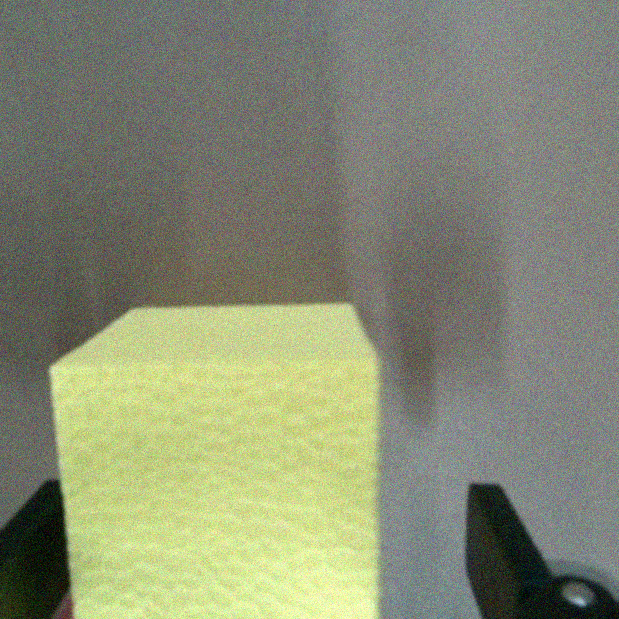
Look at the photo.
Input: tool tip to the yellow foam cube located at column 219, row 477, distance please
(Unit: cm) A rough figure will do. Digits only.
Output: 5
